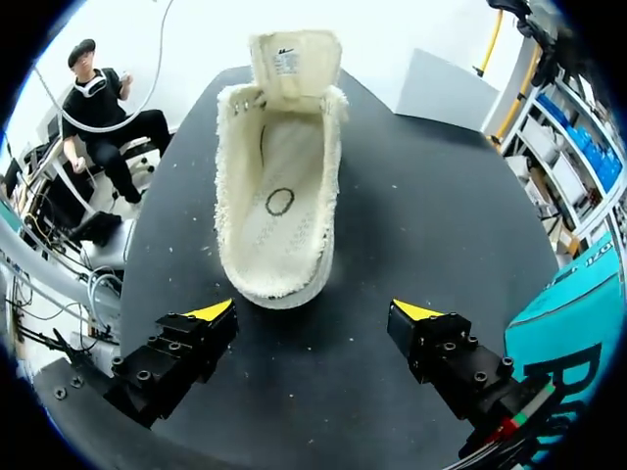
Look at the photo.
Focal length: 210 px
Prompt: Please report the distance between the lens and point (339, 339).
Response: About 13.3cm

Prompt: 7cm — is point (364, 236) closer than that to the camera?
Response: No

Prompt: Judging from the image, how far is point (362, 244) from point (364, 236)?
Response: About 0.8cm

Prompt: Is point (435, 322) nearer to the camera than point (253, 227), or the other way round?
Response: Point (435, 322)

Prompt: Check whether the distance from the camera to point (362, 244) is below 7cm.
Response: No

